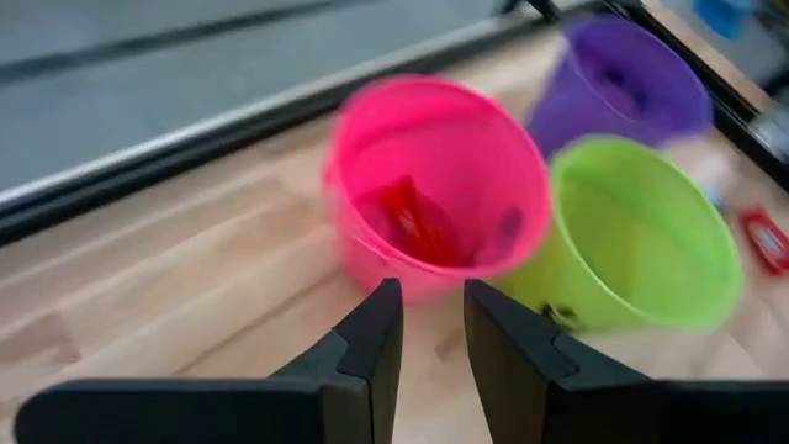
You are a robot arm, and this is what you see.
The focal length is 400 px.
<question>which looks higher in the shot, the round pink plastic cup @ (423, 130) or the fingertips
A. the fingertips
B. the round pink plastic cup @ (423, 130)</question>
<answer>B</answer>
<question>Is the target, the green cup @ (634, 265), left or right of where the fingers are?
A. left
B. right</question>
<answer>B</answer>
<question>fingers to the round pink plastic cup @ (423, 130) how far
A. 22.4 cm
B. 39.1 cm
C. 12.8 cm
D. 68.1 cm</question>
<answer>A</answer>
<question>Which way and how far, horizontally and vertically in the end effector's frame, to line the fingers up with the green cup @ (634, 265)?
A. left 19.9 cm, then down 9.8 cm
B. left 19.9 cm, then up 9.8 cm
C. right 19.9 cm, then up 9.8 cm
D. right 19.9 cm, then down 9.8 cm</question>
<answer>D</answer>
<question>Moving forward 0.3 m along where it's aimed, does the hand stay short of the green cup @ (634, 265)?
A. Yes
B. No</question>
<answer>B</answer>
